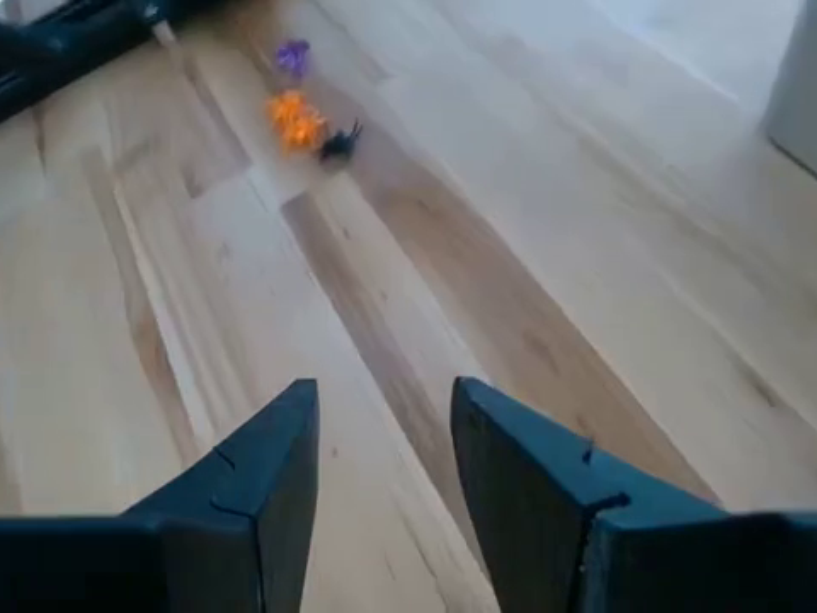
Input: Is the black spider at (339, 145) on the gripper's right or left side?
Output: Left.
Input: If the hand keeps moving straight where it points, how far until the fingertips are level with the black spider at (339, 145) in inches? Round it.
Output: 9 inches.
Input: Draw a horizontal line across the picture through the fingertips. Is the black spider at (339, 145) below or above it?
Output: Above.
